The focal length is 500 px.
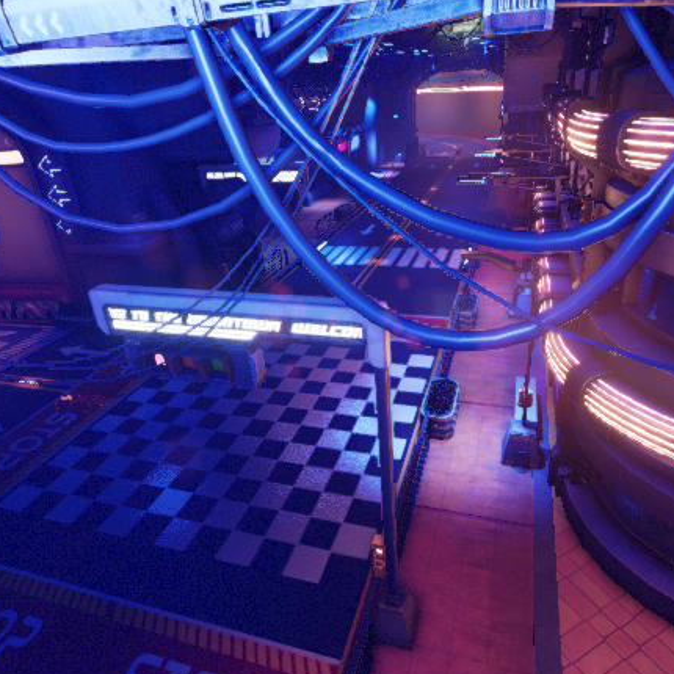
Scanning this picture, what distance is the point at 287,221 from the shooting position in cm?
494

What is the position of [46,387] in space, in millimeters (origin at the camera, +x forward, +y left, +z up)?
(21017, 11812, -2042)

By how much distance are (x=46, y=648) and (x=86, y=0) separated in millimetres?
12805

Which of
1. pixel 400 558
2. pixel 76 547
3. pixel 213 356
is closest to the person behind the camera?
pixel 213 356

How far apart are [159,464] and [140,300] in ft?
29.8

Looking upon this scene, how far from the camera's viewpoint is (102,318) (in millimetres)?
9093

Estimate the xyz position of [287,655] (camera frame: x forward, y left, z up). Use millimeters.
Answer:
(10446, 978, -6446)

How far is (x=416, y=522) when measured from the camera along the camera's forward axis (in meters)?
12.9

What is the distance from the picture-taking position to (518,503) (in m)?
13.1

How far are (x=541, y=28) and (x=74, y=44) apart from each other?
17.7 ft

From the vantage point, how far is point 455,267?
29.8 m

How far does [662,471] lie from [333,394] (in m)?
11.3

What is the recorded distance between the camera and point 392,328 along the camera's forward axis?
5.07 meters

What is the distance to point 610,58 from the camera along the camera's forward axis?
8.82 m

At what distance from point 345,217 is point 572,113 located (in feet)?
106

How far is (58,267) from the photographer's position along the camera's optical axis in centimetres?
2773

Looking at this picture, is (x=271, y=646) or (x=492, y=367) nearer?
(x=271, y=646)

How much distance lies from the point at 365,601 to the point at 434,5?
1117cm

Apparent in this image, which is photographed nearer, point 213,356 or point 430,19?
point 430,19

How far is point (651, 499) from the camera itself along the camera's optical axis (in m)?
9.43

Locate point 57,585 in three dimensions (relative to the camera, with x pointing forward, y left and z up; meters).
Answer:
(12.51, 6.67, -5.93)

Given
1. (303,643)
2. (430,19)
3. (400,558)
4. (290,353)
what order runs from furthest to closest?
(290,353), (400,558), (303,643), (430,19)

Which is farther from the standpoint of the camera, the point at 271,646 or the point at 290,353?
the point at 290,353
